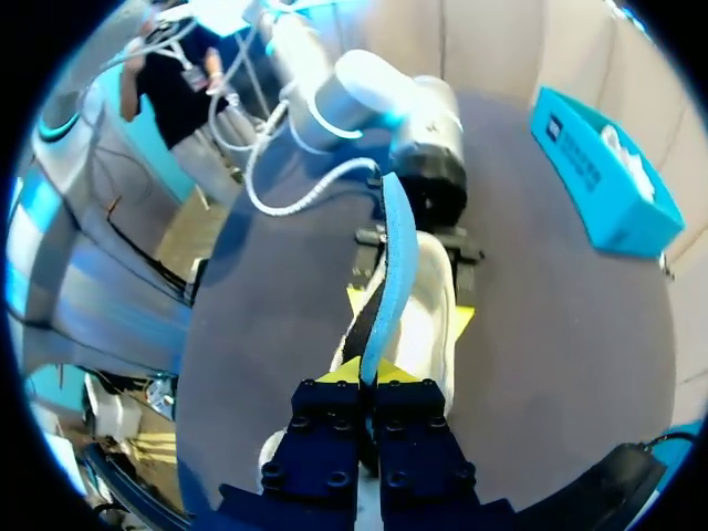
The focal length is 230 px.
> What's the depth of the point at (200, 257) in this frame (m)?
~1.325 m
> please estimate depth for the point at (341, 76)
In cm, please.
~20.1 cm
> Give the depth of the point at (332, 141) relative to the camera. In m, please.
~0.298 m
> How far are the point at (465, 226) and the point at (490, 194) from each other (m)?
~0.088 m
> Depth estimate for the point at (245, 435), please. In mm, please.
~197 mm
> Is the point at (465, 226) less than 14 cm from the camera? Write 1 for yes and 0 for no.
0
